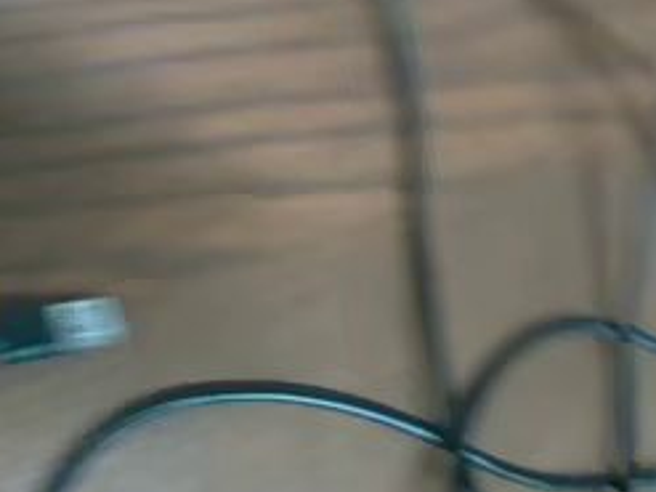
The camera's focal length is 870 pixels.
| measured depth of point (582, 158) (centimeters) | 32.2 |
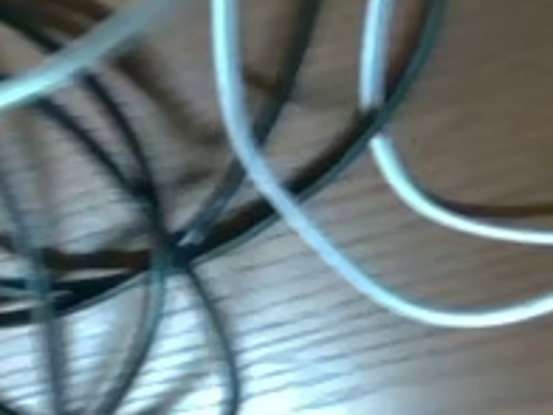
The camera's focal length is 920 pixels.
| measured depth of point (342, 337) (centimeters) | 24.3 |
